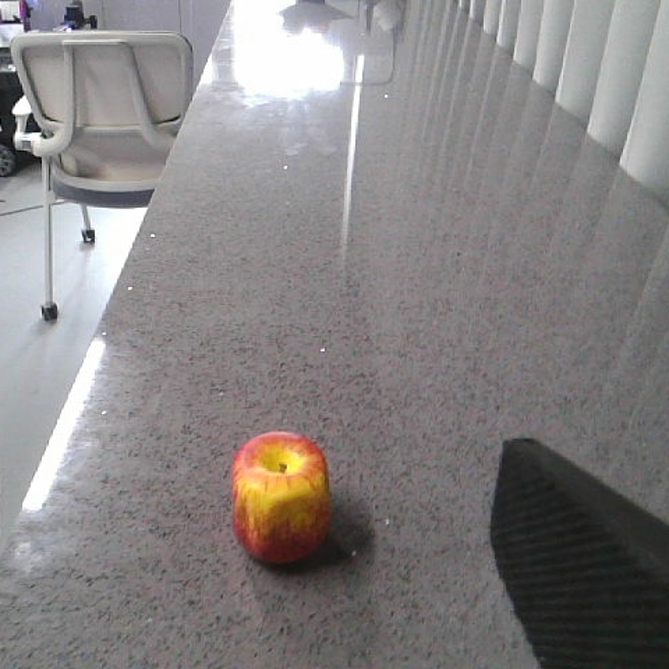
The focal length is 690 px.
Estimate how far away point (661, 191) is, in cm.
91.9
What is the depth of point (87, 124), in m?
1.82
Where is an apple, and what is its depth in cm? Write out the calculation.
Pixel: (279, 470)
Edge pixels: (278, 432), (284, 561)
Size in pixels = √((284 − 278)² + (561 − 432)²) = 129 px
True size ≈ 8.0 cm
Depth = focal length × true size ÷ size in pixels = 690 × 8.0 ÷ 129 = 42.8 cm
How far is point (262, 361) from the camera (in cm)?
62.6
